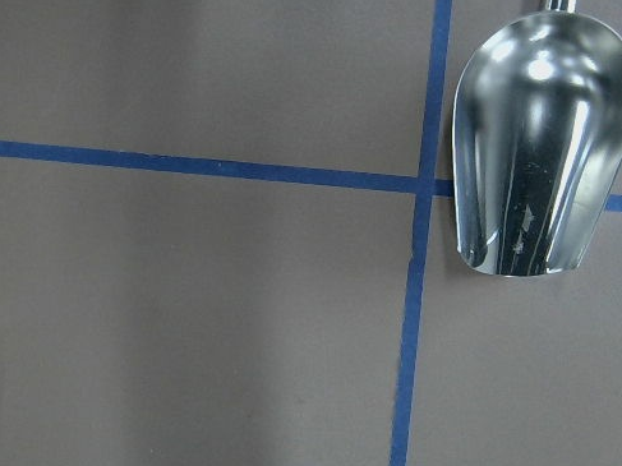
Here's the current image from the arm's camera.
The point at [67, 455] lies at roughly 37 cm from the camera.
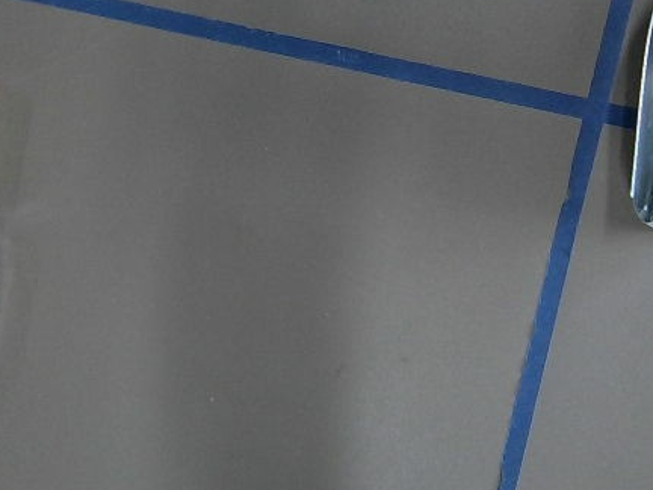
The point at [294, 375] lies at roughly 35 cm from the camera.
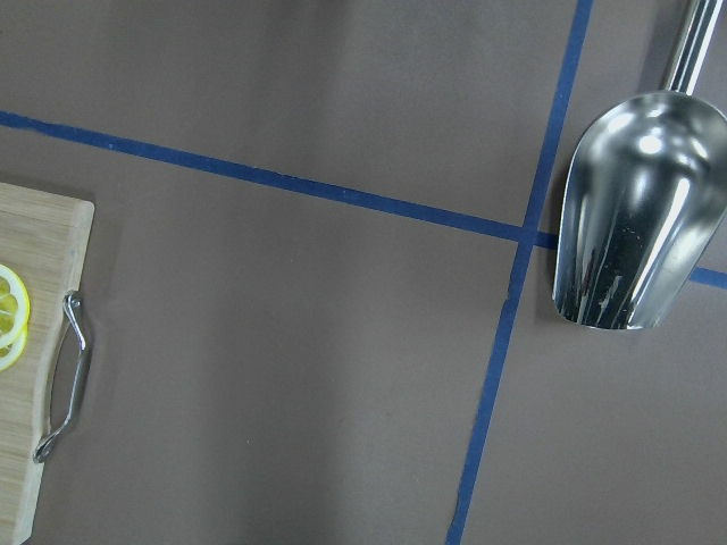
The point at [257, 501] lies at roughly 36 cm from the camera.
